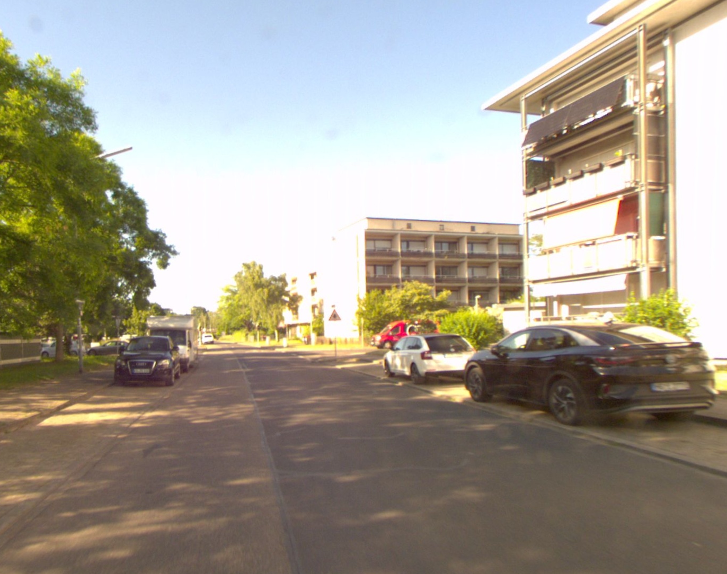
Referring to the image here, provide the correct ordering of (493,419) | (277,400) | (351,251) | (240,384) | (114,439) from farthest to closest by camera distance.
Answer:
(351,251)
(240,384)
(277,400)
(493,419)
(114,439)

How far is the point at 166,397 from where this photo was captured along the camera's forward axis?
1239 centimetres

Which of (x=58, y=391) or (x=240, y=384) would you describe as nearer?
(x=58, y=391)

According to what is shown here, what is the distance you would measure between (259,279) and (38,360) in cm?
4538

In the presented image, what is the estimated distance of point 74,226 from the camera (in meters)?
14.9

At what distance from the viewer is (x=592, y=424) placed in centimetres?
802

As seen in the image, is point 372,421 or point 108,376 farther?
point 108,376

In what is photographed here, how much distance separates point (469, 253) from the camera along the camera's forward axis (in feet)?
194

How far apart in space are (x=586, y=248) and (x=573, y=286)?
113 inches

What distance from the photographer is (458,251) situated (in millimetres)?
59991

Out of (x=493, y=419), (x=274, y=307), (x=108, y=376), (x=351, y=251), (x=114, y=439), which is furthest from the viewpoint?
(x=274, y=307)

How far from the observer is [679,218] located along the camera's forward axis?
2042cm

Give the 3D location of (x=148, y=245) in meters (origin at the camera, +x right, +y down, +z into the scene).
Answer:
(-10.35, -2.06, 21.77)

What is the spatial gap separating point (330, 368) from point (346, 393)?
31.8 feet

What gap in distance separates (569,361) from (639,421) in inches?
47.5

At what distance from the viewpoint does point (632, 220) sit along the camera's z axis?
22.5 meters

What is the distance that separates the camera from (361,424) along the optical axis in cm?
871

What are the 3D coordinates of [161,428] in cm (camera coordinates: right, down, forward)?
(-374, 262, 816)

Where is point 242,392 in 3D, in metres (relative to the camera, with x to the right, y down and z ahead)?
(-3.42, 2.96, 13.03)

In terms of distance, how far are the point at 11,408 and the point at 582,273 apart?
2019cm

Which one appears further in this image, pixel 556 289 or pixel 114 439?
pixel 556 289

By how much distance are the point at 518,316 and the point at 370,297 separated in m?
18.8

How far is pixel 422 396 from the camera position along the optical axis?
13334mm
